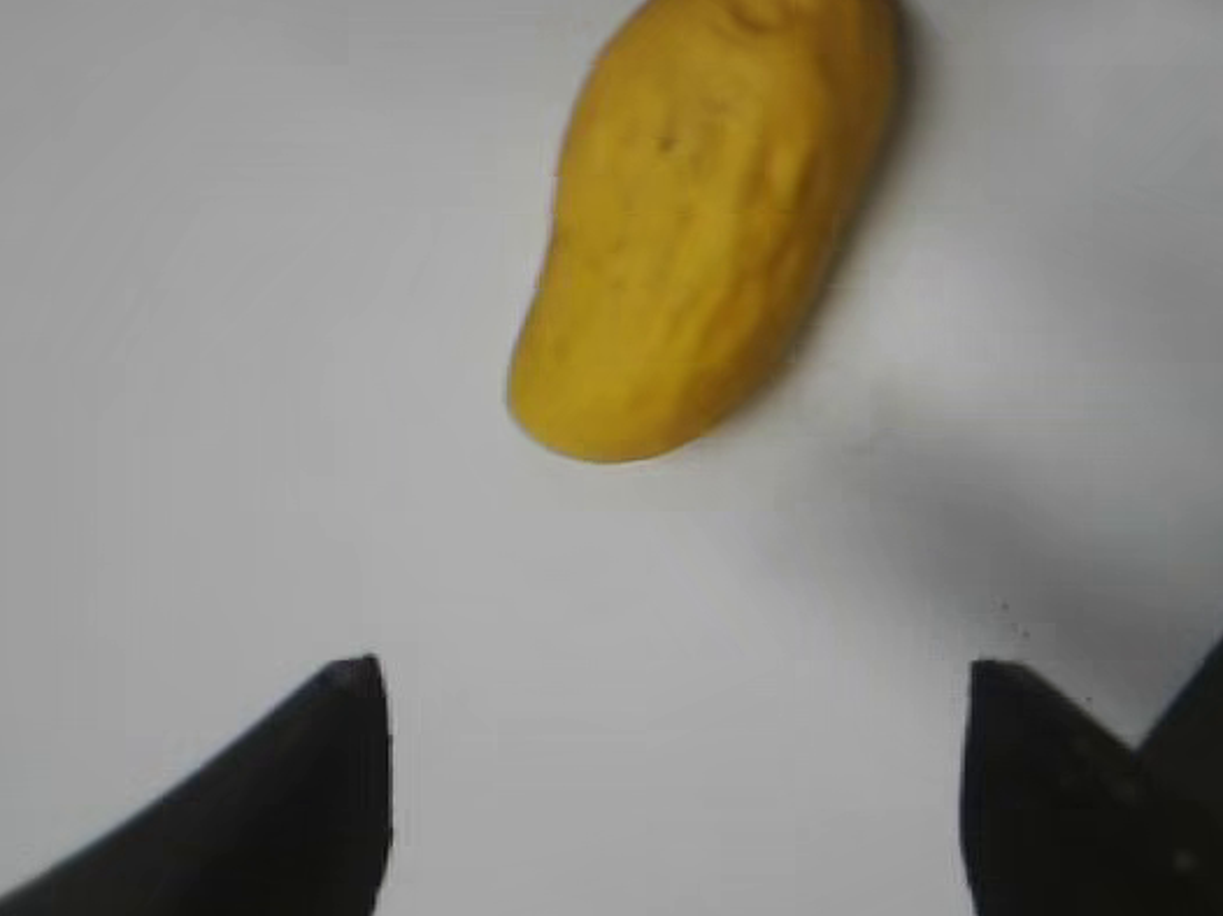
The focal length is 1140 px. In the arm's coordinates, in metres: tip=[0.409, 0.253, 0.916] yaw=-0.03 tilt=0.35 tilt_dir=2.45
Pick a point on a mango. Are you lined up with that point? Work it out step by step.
Mango: at (707, 191)
Where the gripper would land: (850, 468)
Offset right in the image ≈ -0.026 m
Offset up in the image ≈ 0.064 m
Image right, in the arm's axes = (cos(yaw), sin(yaw)) = (cos(-0.03), sin(-0.03)) = (1.000, -0.030)
Image up, in the arm's axes = (-sin(yaw), cos(yaw)) = (0.030, 1.000)
Move = offset right · image right + offset up · image up = -0.026 · (1.000, -0.030) + 0.064 · (0.030, 1.000) = (-0.024, 0.065) m
New position = tip + move = (0.409, 0.253) + (-0.024, 0.065) = (0.385, 0.318) m
Distance to move = √((-0.024)² + 0.065²) = 0.069 m
Lined up (within 0.02 m)? 0.069 ≥ 0.02, so no
